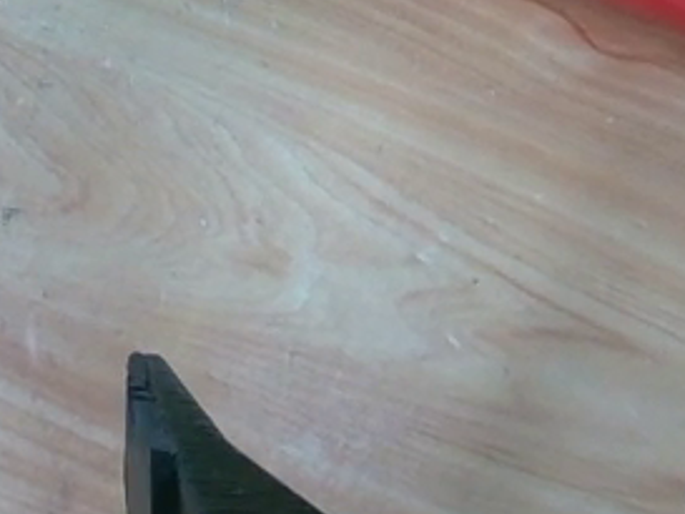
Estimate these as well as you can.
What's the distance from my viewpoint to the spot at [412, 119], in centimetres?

26.1

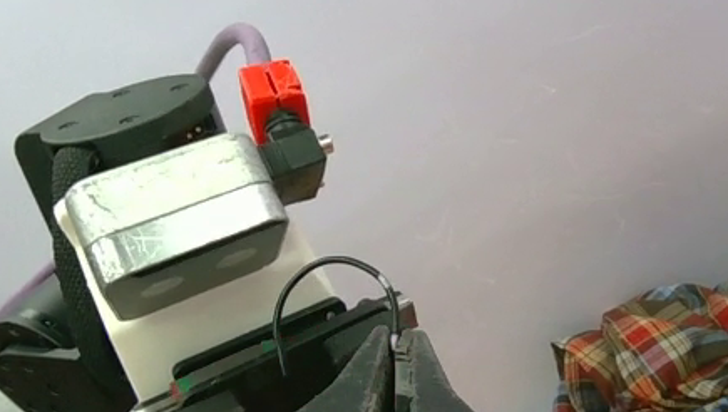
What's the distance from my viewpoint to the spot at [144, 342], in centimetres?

19.7

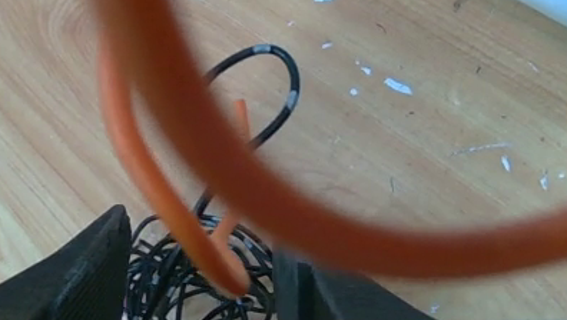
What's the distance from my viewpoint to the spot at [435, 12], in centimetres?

19.3

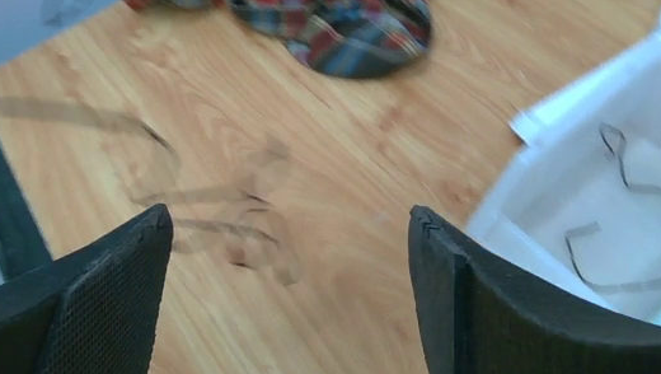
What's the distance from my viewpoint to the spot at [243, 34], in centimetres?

52.6

